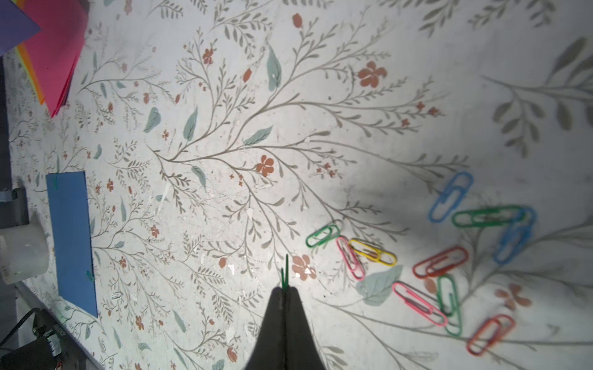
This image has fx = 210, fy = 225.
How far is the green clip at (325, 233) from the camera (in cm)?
15.2
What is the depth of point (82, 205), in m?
0.316
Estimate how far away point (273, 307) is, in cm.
8.0
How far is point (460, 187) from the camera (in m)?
0.107
